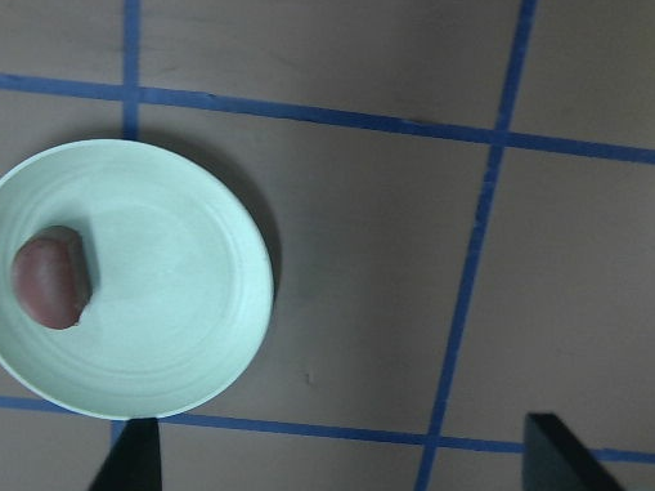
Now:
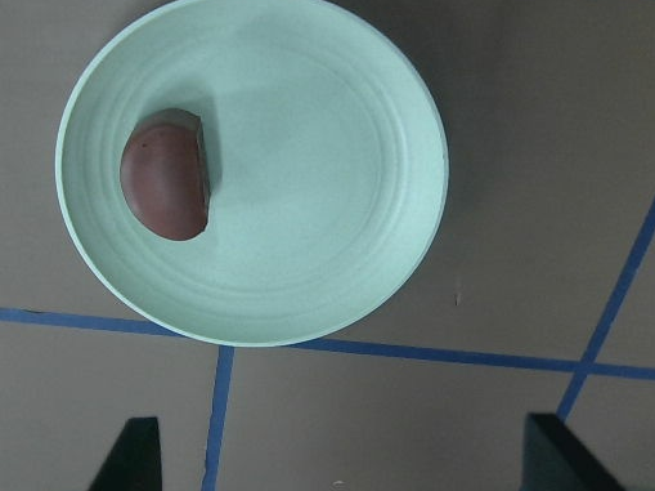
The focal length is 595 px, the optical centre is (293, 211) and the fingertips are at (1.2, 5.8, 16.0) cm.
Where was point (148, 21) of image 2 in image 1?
[28, 163]
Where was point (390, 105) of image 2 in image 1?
[226, 220]
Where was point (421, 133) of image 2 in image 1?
[250, 241]
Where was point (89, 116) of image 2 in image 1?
out of view
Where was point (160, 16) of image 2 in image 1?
[37, 160]
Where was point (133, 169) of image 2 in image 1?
[19, 273]
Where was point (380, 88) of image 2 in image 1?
[216, 207]
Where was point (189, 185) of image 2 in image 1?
[63, 285]
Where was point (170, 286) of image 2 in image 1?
[63, 369]
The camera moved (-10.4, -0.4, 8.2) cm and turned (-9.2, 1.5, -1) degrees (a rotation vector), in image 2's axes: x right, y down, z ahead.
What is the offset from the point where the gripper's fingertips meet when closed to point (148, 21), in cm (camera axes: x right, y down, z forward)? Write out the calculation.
In image 1: (28, 163)
Lens distortion: small
With the camera's turn undone = (28, 163) rotated by (9.2, -1.5, 1) degrees = (3, 58)
Shift in x = 3 - 148 = -145 px
Pixels from centre = 3 - 293 = -290 px
Depth = (focal length * move right - pixels from centre * move ahead) / shift = (595 * (-10.4) - (-290) * 8.2) / (-145) = (-6188 - (-2378)) / (-145) = -3810 / (-145) = 26.3 cm
Right of the camera = (x - centre x) * depth / focal length = (148 - 293) * 26.3 / 595 = -6.4 cm
Down from the camera = (y - centre y) * depth / focal length = (21 - 211) * 26.3 / 595 = -8.4 cm
Offset = (right, down, depth) - fingertips = (-6.4, -8.4, 26.3) - (1.2, 5.8, 16.0) = (-7.6, -14.2, 10.3) cm
Would the fingertips close on that exact spot? no
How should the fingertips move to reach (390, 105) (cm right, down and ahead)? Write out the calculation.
In image 1: (226, 220)
Lens distortion: small
With the camera's turn undone = (226, 220) rotated by (9.2, -1.5, 1) degrees = (210, 122)
Shift in x = 210 - 390 = -180 px
Pixels from centre = 210 - 293 = -83 px
Depth = (focal length * move right - pixels from centre * move ahead) / shift = (595 * (-10.4) - (-83) * 8.2) / (-180) = (-6188 - (-680.6)) / (-180) = -5507.4 / (-180) = 30.6 cm
Right of the camera = (x - centre x) * depth / focal length = (390 - 293) * 30.6 / 595 = 5.0 cm
Down from the camera = (y - centre y) * depth / focal length = (105 - 211) * 30.6 / 595 = -5.5 cm
Offset = (right, down, depth) - fingertips = (5.0, -5.5, 30.6) - (1.2, 5.8, 16.0) = (3.8, -11.3, 14.6) cm
Would the fingertips close on that exact spot? no
